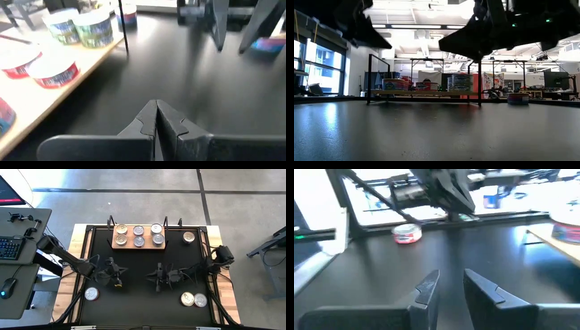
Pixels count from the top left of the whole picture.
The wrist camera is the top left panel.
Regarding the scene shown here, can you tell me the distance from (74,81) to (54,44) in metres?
0.185

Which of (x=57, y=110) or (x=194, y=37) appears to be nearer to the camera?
(x=57, y=110)

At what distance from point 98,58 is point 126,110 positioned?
14.3 cm

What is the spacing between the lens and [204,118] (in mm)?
250

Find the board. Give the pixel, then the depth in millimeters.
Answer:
(67, 91), 268 millimeters

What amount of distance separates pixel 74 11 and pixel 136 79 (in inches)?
9.97

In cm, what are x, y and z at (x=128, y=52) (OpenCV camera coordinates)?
(-4.6, -8.6, 42.0)

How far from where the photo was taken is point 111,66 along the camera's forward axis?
37.9 centimetres

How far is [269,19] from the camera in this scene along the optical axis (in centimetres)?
17.4

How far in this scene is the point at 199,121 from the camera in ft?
0.808

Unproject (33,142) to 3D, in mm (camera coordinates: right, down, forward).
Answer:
(-186, 102, 241)

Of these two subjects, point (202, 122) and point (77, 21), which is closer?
point (202, 122)

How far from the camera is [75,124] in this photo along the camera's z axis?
0.260m

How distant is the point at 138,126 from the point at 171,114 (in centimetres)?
2.2

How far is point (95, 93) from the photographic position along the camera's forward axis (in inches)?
12.32

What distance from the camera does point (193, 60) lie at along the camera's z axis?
0.372 m

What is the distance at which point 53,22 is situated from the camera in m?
0.339

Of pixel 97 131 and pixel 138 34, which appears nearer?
pixel 97 131
